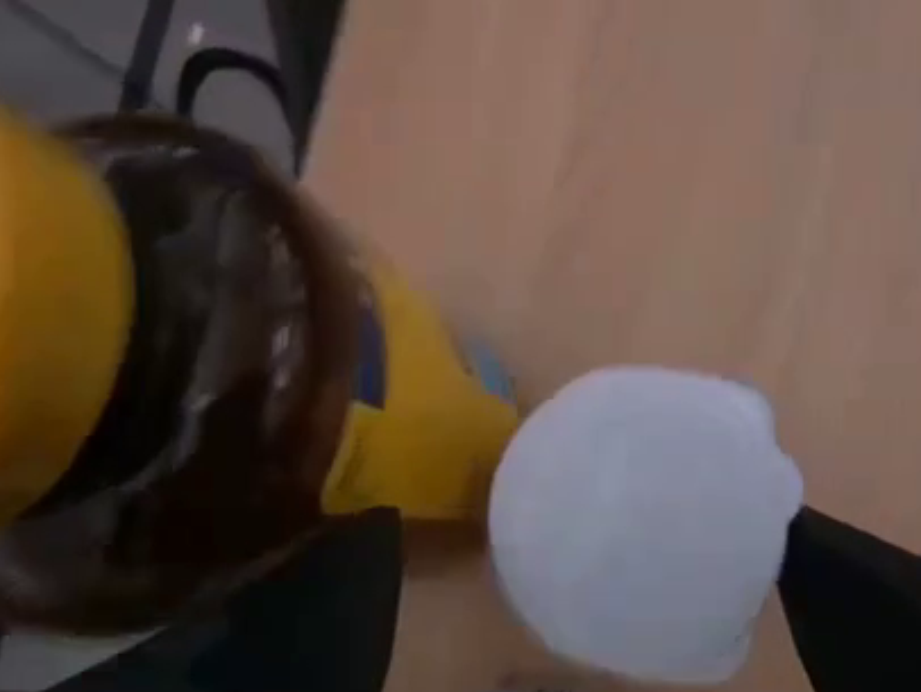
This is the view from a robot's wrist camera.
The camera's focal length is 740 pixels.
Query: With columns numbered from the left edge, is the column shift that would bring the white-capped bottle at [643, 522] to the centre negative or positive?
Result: negative
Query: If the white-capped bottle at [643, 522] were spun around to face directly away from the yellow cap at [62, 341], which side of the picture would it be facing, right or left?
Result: right
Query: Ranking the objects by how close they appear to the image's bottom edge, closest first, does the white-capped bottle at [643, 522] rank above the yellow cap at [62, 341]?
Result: yes
